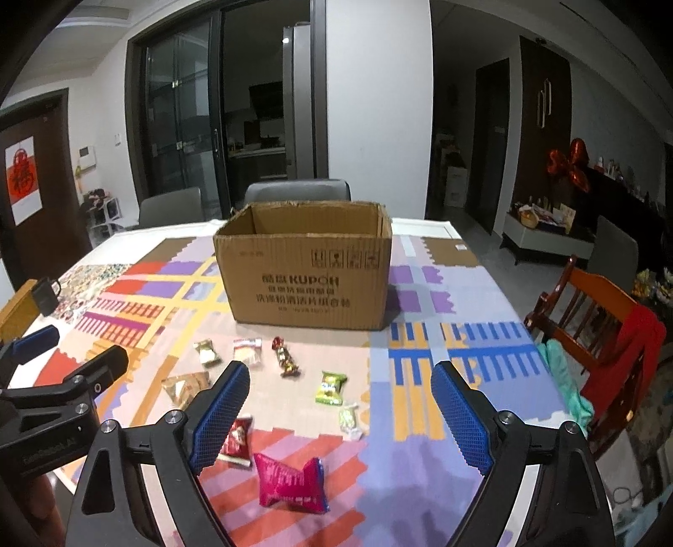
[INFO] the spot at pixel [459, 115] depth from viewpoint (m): 2.8
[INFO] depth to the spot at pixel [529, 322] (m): 0.4
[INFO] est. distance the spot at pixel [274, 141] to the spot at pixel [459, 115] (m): 2.7
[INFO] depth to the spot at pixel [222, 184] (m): 1.6
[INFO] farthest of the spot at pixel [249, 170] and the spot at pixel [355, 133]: spot at pixel [249, 170]
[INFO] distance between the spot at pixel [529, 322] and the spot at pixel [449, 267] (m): 0.2
